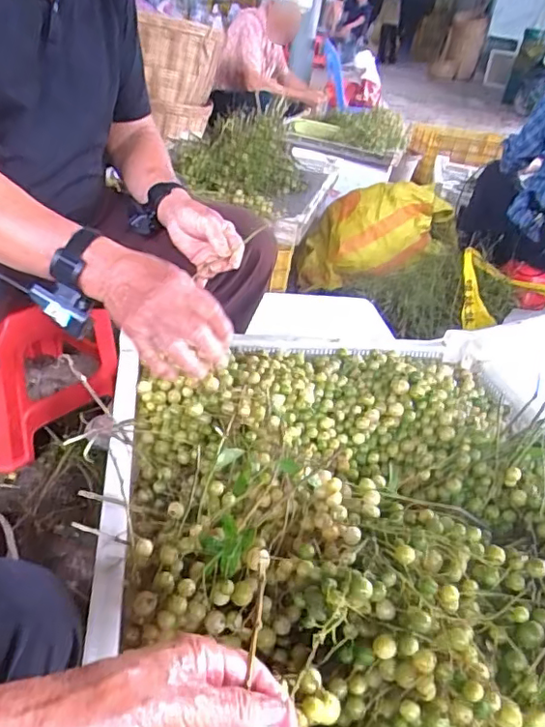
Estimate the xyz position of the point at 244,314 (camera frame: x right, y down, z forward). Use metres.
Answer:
(-0.049, -0.087, 0.981)

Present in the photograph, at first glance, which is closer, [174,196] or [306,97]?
[174,196]

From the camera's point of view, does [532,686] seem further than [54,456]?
No

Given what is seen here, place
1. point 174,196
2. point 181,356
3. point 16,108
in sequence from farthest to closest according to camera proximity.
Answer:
point 174,196
point 16,108
point 181,356

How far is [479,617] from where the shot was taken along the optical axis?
0.44m

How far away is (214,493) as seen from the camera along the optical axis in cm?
56.6

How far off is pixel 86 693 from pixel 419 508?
389mm

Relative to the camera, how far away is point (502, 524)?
1.940 feet

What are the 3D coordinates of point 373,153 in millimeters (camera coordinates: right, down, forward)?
(419, -873, 2294)

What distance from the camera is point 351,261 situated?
70.43 inches

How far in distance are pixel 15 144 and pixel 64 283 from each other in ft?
0.90

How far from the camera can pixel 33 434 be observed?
1043 millimetres

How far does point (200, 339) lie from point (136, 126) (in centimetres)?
56.1

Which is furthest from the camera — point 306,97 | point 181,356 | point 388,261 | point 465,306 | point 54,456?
point 306,97

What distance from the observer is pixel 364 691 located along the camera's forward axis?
1.312 ft

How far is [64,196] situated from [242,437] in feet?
1.57

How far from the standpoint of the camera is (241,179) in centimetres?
156.0

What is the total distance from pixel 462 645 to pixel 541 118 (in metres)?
1.64

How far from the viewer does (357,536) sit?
50.2 cm

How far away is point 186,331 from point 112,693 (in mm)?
348

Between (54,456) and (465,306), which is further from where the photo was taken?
(465,306)

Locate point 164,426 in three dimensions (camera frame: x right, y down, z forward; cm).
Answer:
(-13.3, 7.8, 68.2)

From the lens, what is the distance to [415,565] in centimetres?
46.5
